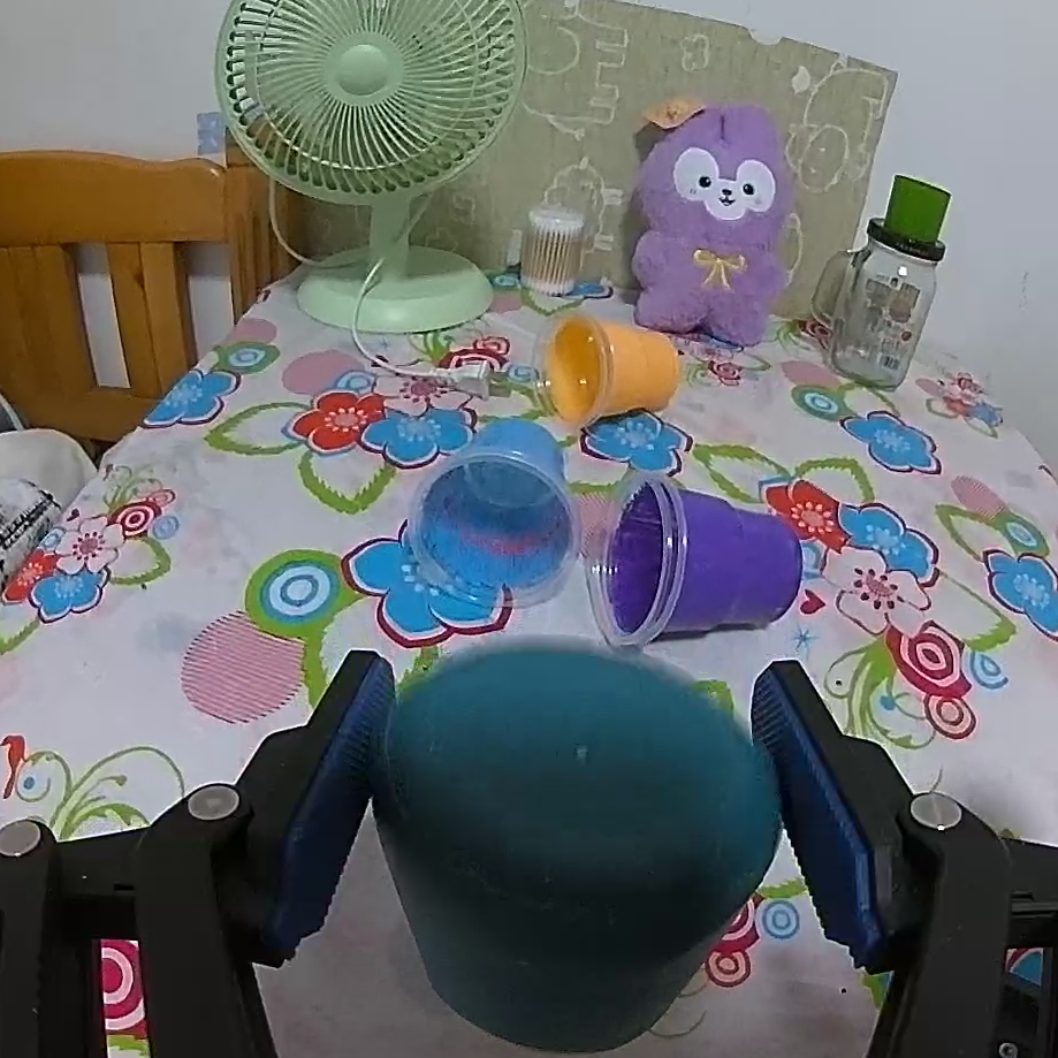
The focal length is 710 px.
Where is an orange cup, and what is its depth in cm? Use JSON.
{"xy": [608, 366], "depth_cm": 42.1}
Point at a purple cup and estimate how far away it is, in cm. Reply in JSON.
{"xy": [694, 560], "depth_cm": 28.5}
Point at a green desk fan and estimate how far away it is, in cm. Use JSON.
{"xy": [378, 116], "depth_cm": 41.5}
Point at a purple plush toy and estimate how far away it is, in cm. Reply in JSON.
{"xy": [712, 226], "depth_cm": 56.7}
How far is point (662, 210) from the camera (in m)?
0.584
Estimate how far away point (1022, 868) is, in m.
0.065
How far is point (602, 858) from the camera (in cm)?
7.8
